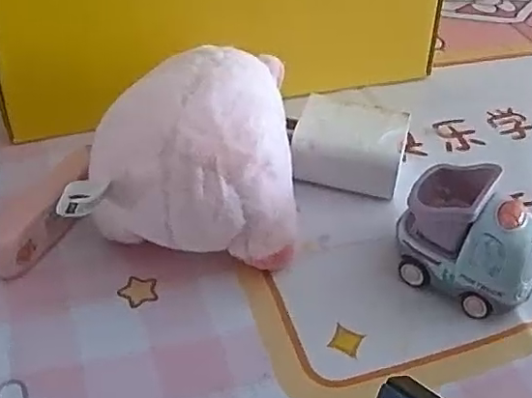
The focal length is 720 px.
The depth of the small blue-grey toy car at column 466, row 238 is 25.4cm.
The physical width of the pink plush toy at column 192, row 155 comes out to 7.3cm.
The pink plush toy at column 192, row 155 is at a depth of 24.9cm.
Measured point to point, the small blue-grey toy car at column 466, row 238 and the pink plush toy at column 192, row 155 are 10.7cm apart.
